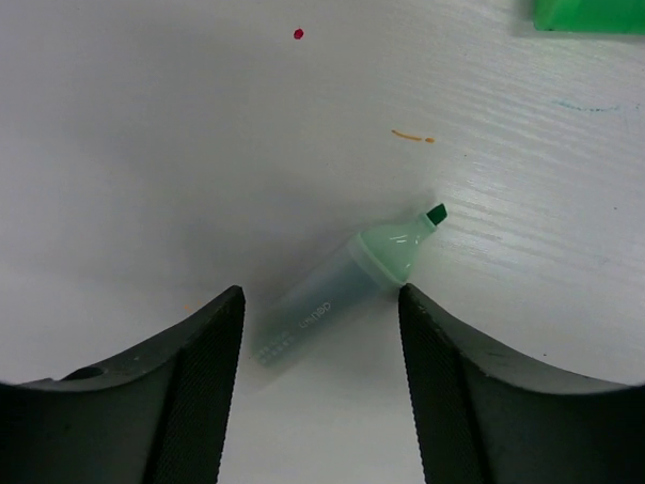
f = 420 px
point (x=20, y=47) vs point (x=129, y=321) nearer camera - Point (x=20, y=47).
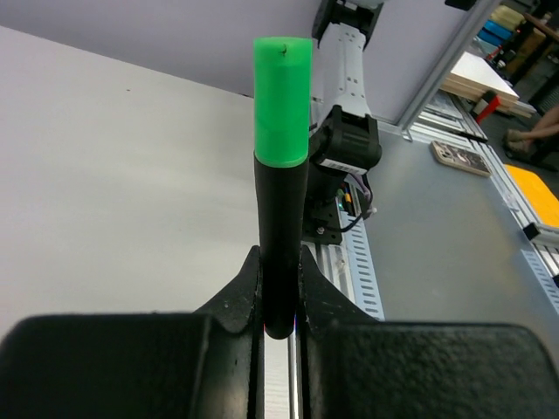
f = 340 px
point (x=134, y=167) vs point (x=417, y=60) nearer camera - Point (x=134, y=167).
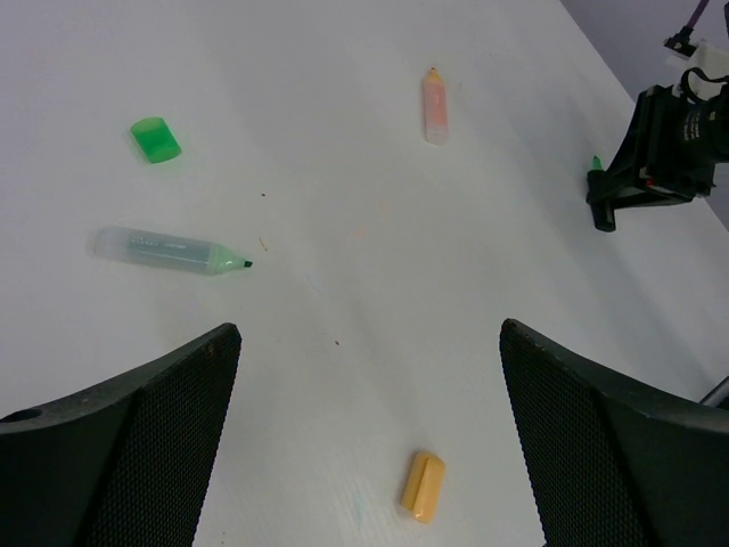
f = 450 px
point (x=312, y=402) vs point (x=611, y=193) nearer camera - Point (x=312, y=402).
